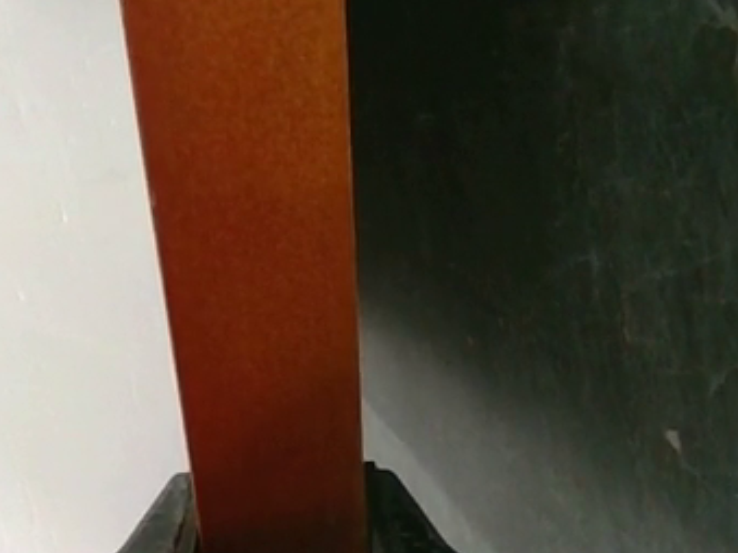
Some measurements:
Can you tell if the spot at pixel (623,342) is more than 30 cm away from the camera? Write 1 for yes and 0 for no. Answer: 0
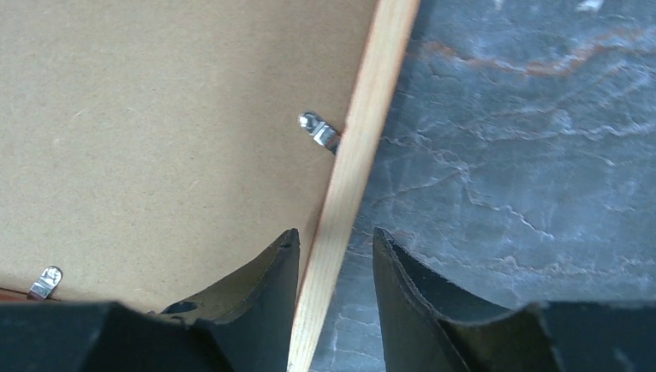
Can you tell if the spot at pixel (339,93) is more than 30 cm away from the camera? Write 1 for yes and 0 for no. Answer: 0
